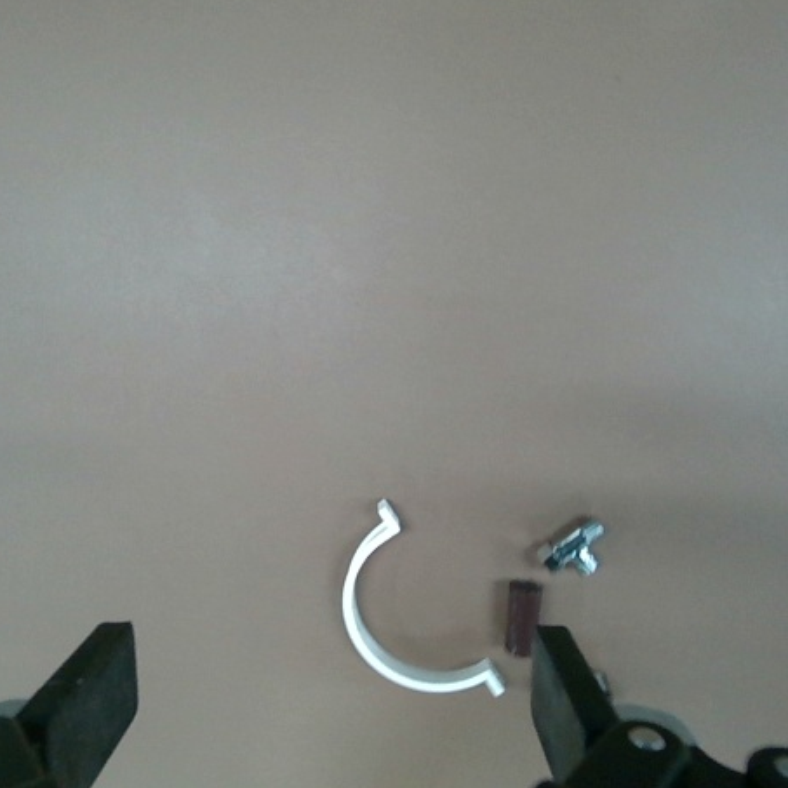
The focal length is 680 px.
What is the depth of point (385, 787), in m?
0.637
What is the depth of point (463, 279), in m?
0.574
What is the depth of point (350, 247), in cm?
57.9
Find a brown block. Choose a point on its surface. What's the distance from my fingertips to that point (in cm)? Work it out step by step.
Where the fingertips would meet: at (333, 664), depth: about 16.4 cm
Brown block: at (520, 613), depth: about 58.0 cm
Forward = object depth - fingertip depth = 58.0 - 16.4 = 41.6 cm
Right of the fingertips: about 13.5 cm
Down from the fingertips: about 11.3 cm
Straight-line distance = sqrt(forward^2 + right^2 + down^2) = sqrt(41.6^2 + 13.5^2 + 11.3^2) = 45.2 cm
